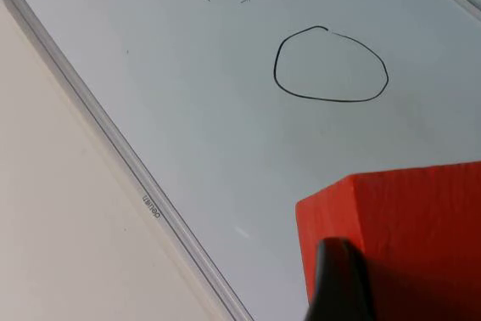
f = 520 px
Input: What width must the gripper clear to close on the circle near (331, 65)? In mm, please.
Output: 106 mm.
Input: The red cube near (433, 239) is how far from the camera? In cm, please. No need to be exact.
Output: 11 cm.
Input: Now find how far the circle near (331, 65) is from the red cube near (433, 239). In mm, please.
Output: 389 mm.
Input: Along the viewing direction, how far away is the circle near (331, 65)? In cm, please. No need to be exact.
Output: 49 cm.
